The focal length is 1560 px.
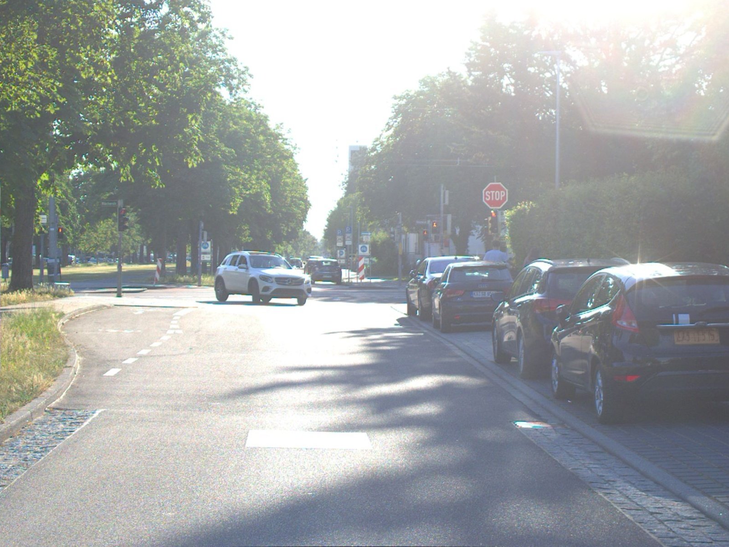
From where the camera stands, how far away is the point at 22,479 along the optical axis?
35.2 ft

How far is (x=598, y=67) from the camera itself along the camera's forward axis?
50.2 metres

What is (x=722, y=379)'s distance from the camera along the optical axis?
13.8 metres

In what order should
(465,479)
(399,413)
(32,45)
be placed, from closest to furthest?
(465,479) < (399,413) < (32,45)

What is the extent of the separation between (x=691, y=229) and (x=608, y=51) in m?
19.4

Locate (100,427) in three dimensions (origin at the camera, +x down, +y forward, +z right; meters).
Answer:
(1.35, 13.78, -2.33)

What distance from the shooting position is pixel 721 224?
30.6m

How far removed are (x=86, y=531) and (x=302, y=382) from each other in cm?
1039

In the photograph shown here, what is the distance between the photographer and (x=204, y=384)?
18727 mm

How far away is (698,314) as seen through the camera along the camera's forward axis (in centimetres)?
1499

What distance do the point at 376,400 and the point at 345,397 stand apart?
0.40m

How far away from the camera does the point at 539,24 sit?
49908 mm

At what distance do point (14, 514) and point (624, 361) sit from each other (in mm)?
6468

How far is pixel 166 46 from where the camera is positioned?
44.4 meters

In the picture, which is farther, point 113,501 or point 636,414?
point 636,414

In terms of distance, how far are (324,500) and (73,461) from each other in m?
2.56

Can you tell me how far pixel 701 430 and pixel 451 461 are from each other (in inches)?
126

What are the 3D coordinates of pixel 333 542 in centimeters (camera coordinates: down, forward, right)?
(148, 865, -17)

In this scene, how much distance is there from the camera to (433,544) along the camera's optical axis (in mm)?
8588

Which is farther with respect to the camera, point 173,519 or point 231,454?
point 231,454

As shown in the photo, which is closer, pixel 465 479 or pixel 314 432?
pixel 465 479

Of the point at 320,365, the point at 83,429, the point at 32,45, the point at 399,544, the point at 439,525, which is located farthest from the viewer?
the point at 32,45

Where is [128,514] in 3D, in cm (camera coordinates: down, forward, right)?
(144, 939, -142)
